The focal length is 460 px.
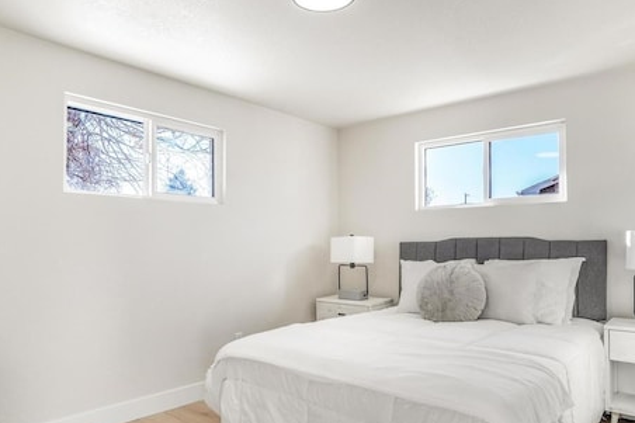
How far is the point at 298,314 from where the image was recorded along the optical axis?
4.51 metres

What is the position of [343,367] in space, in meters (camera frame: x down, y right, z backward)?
(0.74, 0.12, -2.13)

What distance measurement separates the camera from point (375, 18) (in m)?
2.66

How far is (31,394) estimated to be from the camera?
266 cm

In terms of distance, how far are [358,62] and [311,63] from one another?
1.10ft

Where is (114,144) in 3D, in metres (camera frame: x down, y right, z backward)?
(-0.48, -1.46, -3.31)

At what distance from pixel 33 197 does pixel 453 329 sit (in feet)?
8.96

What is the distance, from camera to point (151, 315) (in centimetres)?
330

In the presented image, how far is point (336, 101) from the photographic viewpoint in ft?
13.6

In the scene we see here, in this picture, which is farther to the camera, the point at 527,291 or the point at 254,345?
the point at 527,291

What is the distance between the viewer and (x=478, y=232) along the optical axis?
13.3 ft

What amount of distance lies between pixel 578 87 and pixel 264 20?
248 centimetres

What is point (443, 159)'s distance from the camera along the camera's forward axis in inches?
175

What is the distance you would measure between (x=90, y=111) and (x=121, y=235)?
883 mm

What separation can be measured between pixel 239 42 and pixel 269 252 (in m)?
1.95

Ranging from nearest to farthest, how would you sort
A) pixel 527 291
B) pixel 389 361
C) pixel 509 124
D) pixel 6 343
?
1. pixel 389 361
2. pixel 6 343
3. pixel 527 291
4. pixel 509 124

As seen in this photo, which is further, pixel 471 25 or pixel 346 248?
pixel 346 248

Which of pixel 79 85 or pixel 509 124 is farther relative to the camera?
pixel 509 124

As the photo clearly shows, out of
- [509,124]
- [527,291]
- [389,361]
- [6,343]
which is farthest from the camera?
[509,124]

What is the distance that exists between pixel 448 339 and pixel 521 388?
0.81 metres

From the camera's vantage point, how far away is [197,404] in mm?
3468

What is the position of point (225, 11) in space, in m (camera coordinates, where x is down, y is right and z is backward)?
(-1.08, -0.50, -2.55)

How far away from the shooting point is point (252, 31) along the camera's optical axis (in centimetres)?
278
